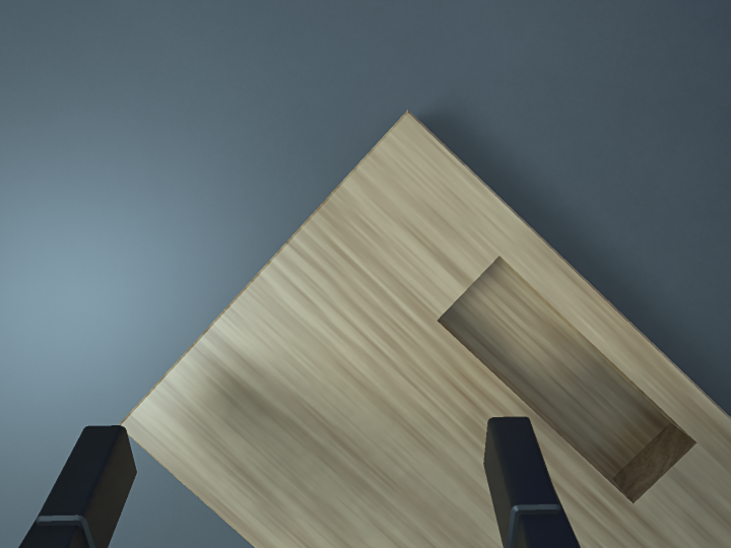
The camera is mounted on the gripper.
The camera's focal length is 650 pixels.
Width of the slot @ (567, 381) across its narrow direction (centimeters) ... 1.9
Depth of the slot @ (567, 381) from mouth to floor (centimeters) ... 1.3
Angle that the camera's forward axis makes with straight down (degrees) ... 6
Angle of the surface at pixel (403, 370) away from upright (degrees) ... 90
